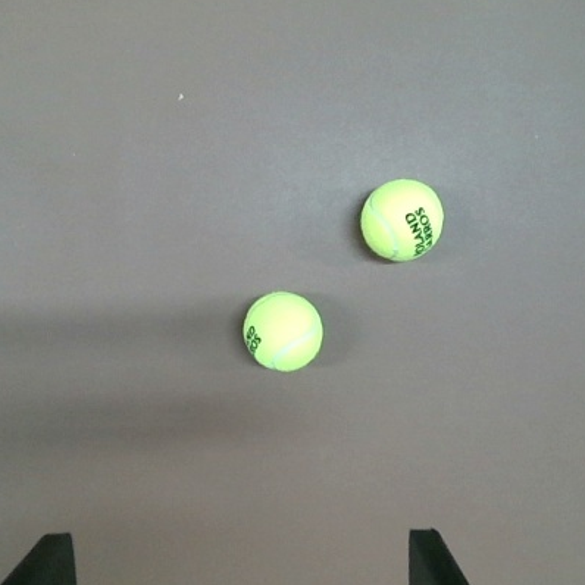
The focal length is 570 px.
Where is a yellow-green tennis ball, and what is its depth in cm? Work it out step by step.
Pixel: (402, 215)
Endpoints: (360, 220), (443, 220)
Size in pixels = 443 - 360 = 83 px
Actual size: about 6.6 cm
Distance = focal length * actual size / size in pixels = 570 * 6.6 / 83 = 45.3 cm
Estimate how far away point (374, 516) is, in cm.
55.8
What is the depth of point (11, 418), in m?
0.540
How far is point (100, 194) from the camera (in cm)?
50.7
